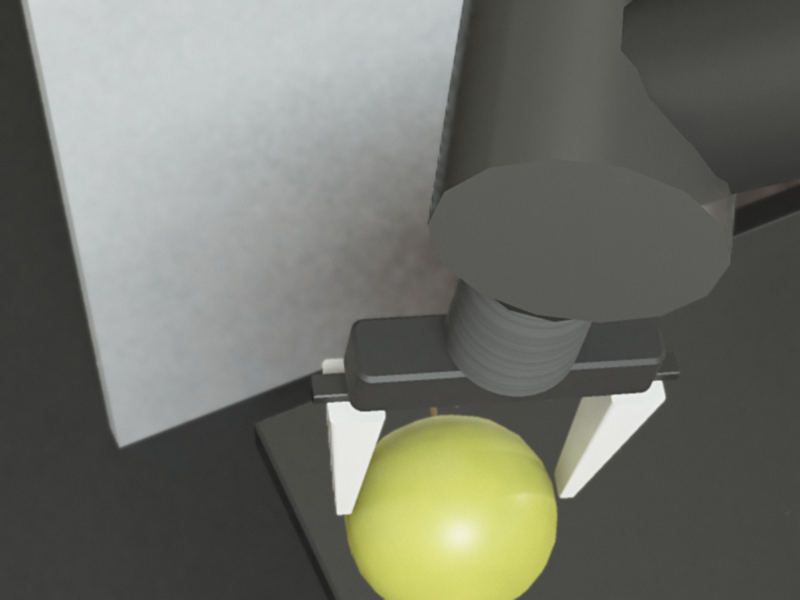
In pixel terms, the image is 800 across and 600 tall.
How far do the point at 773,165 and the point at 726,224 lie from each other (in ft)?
0.075

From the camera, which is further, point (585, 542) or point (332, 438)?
point (585, 542)

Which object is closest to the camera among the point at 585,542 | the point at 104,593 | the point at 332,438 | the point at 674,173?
the point at 674,173

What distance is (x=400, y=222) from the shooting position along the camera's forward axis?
6.105 ft

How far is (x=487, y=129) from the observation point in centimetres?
70.7

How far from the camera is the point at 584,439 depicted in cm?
94.7

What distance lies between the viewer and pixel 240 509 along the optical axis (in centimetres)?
193.6

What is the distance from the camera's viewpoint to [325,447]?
4.227 feet

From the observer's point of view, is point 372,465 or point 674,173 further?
point 372,465

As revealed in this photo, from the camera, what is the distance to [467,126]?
28.22 inches

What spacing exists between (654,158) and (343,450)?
0.252 m

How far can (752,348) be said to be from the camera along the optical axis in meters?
1.319

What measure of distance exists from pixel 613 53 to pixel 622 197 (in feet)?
0.135

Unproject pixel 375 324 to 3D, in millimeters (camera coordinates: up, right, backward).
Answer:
(-8, -8, -871)

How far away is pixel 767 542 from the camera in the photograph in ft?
4.141

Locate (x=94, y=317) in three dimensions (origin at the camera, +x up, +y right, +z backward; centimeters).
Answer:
(-1.2, -21.7, -178.7)

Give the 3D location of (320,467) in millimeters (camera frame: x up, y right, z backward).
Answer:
(-85, -41, -1283)

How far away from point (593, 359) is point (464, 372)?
0.156ft

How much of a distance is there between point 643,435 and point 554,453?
4.7cm

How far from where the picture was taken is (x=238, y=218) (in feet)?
5.776

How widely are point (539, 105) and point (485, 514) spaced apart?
287 mm

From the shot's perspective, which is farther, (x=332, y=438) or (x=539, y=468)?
(x=539, y=468)

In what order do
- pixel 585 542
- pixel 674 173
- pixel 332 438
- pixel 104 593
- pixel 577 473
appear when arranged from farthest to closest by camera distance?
pixel 104 593
pixel 585 542
pixel 577 473
pixel 332 438
pixel 674 173
